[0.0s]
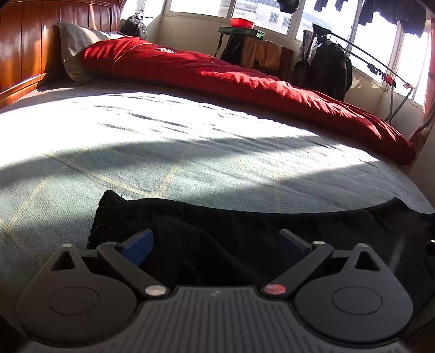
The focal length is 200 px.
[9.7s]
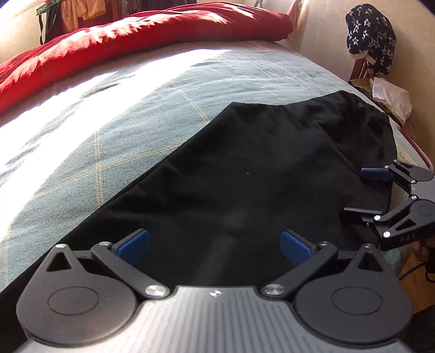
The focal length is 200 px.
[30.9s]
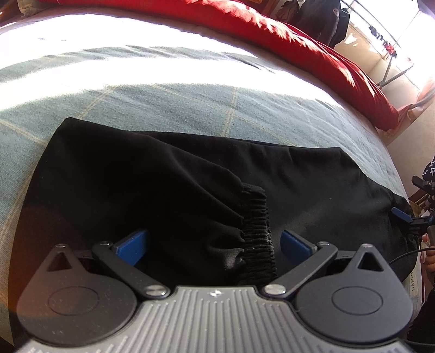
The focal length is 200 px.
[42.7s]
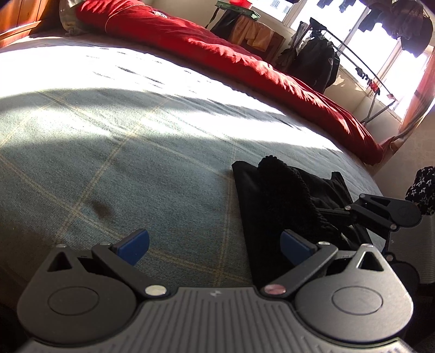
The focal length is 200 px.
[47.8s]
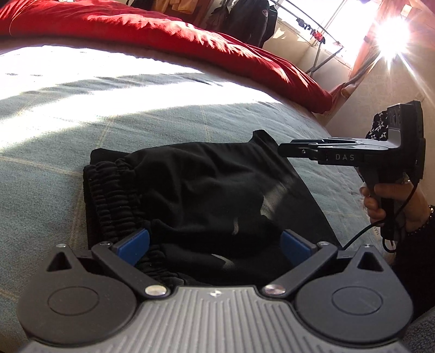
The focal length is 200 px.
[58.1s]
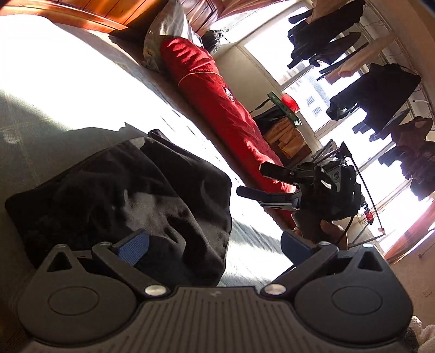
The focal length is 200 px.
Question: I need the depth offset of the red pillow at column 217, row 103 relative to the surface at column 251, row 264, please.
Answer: The depth of the red pillow at column 217, row 103 exceeds that of the surface at column 251, row 264 by 36.8 cm.

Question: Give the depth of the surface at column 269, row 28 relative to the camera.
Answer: The surface at column 269, row 28 has a depth from the camera of 195.3 cm.

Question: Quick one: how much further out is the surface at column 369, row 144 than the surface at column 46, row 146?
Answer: Compared with the surface at column 46, row 146, the surface at column 369, row 144 is farther from the lens by 202.6 cm.

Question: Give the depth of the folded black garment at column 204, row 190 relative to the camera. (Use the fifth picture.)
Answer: Along the camera's viewing axis, the folded black garment at column 204, row 190 is 21.5 cm out.

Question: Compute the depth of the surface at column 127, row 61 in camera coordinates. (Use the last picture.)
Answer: In camera coordinates, the surface at column 127, row 61 has a depth of 55.6 cm.

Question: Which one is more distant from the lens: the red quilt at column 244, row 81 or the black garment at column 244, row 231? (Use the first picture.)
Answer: Of the red quilt at column 244, row 81 and the black garment at column 244, row 231, the camera is farther from the red quilt.

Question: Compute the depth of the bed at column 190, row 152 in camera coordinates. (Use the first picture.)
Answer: The distance from the camera to the bed at column 190, row 152 is 34.4 cm.

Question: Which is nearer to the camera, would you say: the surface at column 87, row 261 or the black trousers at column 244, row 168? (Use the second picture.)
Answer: In the depth comparison of the surface at column 87, row 261 and the black trousers at column 244, row 168, the closer one is the surface at column 87, row 261.

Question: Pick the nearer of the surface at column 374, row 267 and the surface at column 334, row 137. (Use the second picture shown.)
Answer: Weighing the surface at column 374, row 267 against the surface at column 334, row 137 for camera distance, the nearer is the surface at column 374, row 267.

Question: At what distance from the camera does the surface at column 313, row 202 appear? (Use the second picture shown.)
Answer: From the lens, the surface at column 313, row 202 is about 20.4 cm away.

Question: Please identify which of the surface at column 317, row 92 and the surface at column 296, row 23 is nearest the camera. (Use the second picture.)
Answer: Of the surface at column 317, row 92 and the surface at column 296, row 23, the lower depth value goes to the surface at column 317, row 92.

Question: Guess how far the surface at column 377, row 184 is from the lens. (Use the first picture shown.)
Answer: The range from the camera to the surface at column 377, row 184 is 43.6 cm.

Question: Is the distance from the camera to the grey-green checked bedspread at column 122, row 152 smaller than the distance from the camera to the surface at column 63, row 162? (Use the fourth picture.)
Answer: no

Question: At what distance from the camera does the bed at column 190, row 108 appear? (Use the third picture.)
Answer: From where the picture was taken, the bed at column 190, row 108 is about 24.3 cm away.

